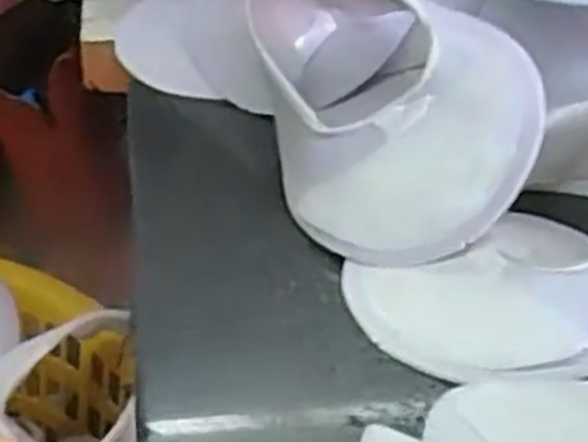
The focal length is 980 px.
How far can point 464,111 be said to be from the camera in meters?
0.403

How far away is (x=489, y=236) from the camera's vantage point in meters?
0.401

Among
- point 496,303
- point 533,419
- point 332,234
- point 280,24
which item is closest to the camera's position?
point 533,419

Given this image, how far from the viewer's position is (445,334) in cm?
38.1

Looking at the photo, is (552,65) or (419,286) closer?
(419,286)

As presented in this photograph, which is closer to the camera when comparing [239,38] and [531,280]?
[531,280]

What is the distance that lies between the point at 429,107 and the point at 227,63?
166 mm

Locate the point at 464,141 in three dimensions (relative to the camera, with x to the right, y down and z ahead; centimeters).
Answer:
(6.9, -3.2, 39.8)

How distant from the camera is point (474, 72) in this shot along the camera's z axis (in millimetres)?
414

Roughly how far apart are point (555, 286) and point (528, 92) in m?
0.078

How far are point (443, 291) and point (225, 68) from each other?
210mm

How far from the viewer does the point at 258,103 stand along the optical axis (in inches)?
20.58

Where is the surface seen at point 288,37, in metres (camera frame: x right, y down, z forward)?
(-0.003, -0.094, 0.503)

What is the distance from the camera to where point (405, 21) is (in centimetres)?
49.5

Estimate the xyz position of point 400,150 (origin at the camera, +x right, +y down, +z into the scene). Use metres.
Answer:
(0.045, -0.030, 0.415)

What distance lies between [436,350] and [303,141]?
0.391 feet

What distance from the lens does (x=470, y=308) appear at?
1.265 ft

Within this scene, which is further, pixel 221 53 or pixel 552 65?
pixel 221 53

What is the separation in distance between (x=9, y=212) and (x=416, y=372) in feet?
2.350

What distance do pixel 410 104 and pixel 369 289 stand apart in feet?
0.259

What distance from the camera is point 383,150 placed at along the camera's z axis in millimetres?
419

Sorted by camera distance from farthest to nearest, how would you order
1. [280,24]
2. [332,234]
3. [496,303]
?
[280,24] > [332,234] > [496,303]

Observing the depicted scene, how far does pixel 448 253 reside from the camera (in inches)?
15.79
